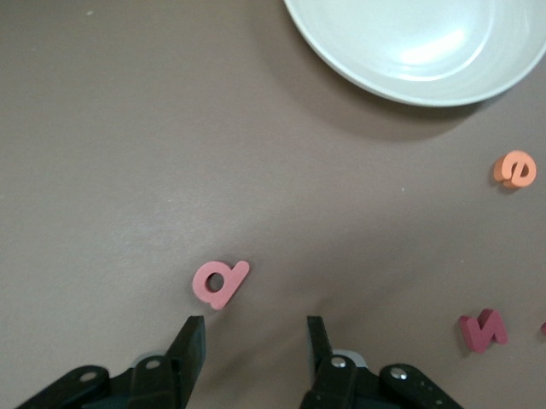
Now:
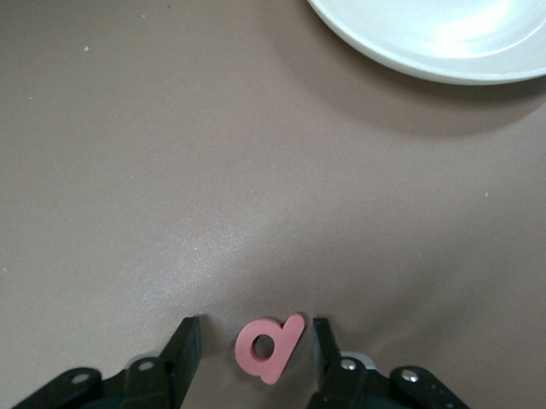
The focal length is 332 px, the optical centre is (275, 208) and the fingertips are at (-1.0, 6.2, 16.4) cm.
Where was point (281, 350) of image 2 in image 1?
[228, 285]
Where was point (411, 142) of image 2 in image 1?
[354, 140]
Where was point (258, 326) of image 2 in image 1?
[213, 266]
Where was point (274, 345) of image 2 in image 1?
[224, 281]
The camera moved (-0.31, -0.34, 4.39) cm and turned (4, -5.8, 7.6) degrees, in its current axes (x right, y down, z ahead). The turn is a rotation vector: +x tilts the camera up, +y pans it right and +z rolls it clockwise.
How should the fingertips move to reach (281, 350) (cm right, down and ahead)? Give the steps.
Same point in image 1: (228, 285)
Lens distortion: small
Corrected for the turn = (228, 285) rotated by (-4, 5.8, -7.6) degrees = (273, 313)
Shift in y = 313 - 350 = -37 px
Pixels from centre = 313 - 208 = 105 px
Depth = (focal length · move down - pixels from centre · move ahead) / shift = (332 · (-0.34) - 105 · 4.39) / (-37) = (-112.88 - 460.95) / (-37) = -573.83 / (-37) = 15.5 cm
Right of the camera = (x - centre x) · depth / focal length = (281 - 275) · 15.5 / 332 = 0.3 cm
Down from the camera = (y - centre y) · depth / focal length = (350 - 208) · 15.5 / 332 = 6.6 cm
From the fingertips = (right, down, depth) - fingertips = (0.3, 6.6, 15.5) - (-1.0, 6.2, 16.4) = (1.3, 0.4, -0.9) cm
Is that point where the fingertips would close? yes
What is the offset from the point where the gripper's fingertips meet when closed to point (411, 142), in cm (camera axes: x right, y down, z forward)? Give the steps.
Same point in image 1: (354, 140)
Lens distortion: small
Corrected for the turn = (354, 140) rotated by (-4, 5.8, -7.6) degrees = (381, 150)
Shift in x = 381 - 411 = -30 px
Pixels from centre = 381 - 275 = 106 px
Depth = (focal length · move right - pixels from centre · move ahead) / shift = (332 · (-0.31) - 106 · 4.39) / (-30) = (-102.92 - 465.34) / (-30) = -568.26 / (-30) = 18.9 cm
Right of the camera = (x - centre x) · depth / focal length = (411 - 275) · 18.9 / 332 = 7.7 cm
Down from the camera = (y - centre y) · depth / focal length = (142 - 208) · 18.9 / 332 = -3.8 cm
From the fingertips = (right, down, depth) - fingertips = (7.7, -3.8, 18.9) - (-1.0, 6.2, 16.4) = (8.7, -10.0, 2.5) cm
Is that point where the fingertips would close? no
